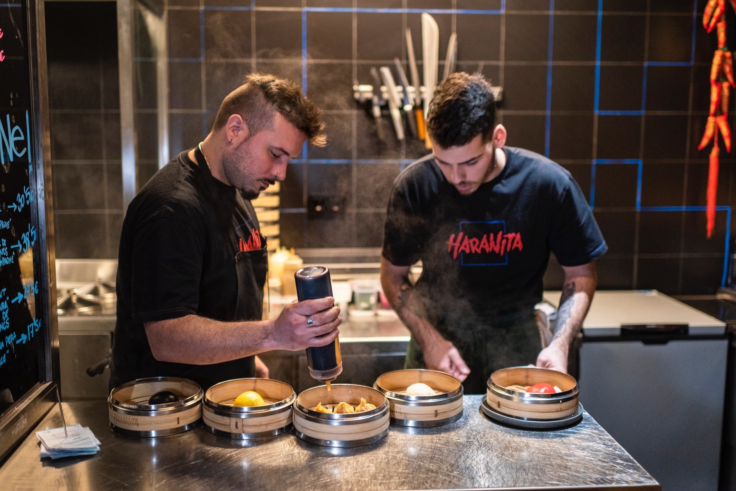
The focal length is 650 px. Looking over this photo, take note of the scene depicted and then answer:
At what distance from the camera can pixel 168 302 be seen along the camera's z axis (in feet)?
5.31

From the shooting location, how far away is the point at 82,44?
3.37m

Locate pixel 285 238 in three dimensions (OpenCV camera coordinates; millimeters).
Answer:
(-466, -37, 3639)

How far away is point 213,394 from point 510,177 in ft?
4.53

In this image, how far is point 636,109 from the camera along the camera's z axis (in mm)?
3701

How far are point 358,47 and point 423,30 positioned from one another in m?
0.36

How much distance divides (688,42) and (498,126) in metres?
2.03

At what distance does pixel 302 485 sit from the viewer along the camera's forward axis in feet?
4.35

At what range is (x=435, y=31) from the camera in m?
3.47

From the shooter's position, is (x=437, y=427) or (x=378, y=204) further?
(x=378, y=204)

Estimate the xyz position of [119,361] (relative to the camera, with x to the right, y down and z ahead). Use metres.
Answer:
(-0.76, 0.35, 1.96)

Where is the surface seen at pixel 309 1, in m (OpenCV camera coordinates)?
(-0.31, -1.31, 3.49)

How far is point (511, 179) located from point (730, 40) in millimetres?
2127

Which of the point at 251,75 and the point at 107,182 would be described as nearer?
the point at 251,75

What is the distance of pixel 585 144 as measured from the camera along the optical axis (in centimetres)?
370

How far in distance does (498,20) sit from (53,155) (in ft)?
8.30

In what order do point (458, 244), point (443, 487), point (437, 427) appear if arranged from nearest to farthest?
point (443, 487) < point (437, 427) < point (458, 244)

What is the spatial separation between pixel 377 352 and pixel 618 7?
7.73 ft

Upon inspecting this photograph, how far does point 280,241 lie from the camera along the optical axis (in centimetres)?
364

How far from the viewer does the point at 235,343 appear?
5.21ft

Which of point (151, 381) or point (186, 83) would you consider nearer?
point (151, 381)

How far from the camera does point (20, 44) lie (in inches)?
60.4

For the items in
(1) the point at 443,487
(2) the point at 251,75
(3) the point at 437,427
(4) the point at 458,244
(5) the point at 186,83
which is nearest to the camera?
(1) the point at 443,487
